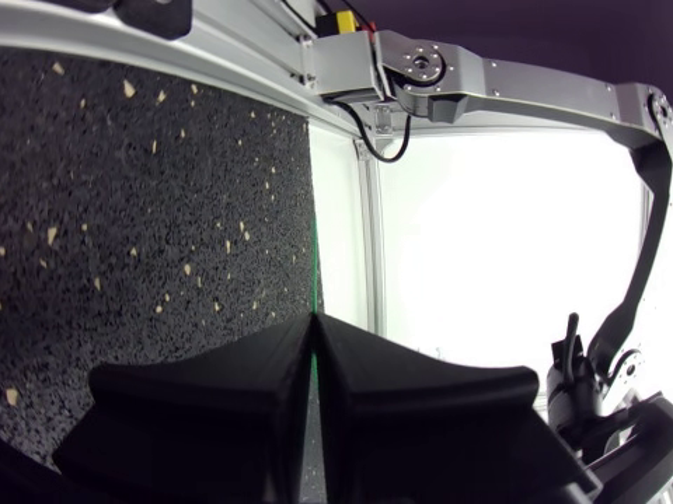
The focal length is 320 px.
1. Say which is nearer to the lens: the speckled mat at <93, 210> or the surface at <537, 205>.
The speckled mat at <93, 210>
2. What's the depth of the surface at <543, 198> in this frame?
About 604 mm
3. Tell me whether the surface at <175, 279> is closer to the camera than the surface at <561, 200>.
Yep
